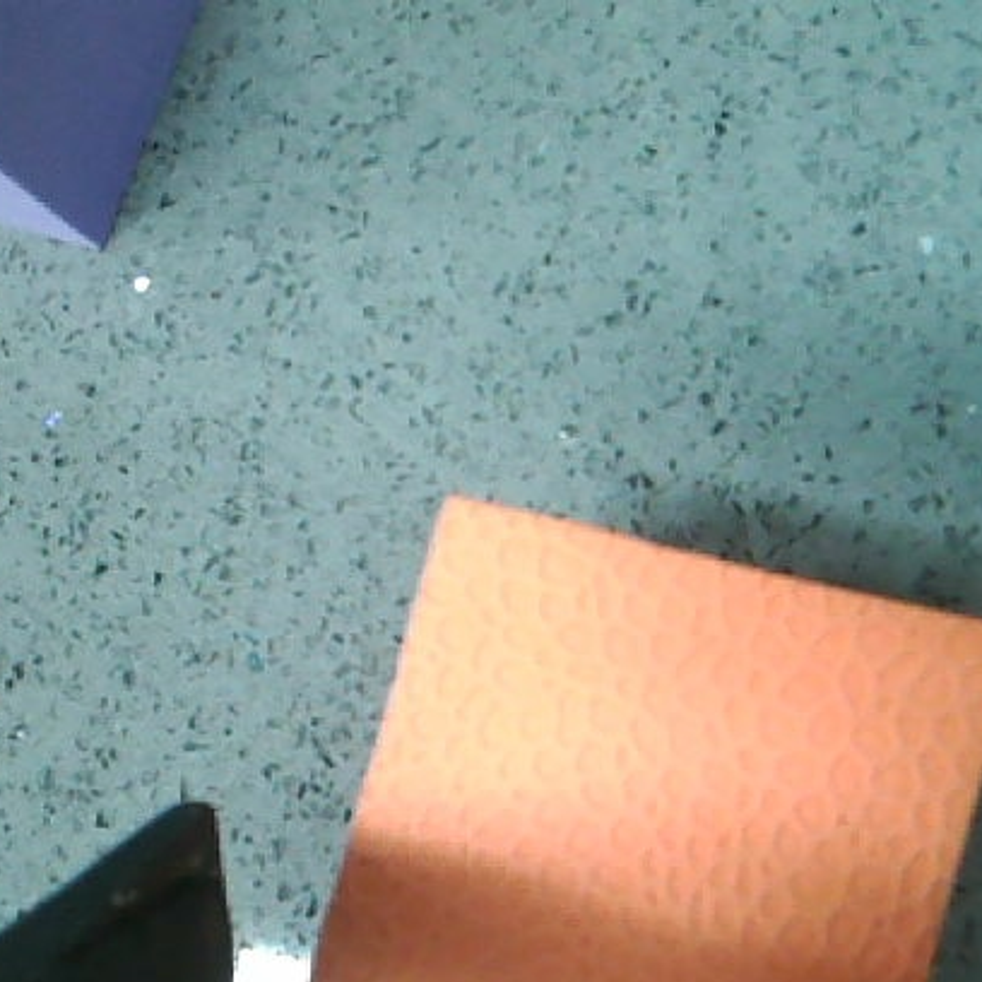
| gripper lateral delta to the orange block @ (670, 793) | 0.1 inches right |
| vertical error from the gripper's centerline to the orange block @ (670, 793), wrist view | 0.4 inches up |
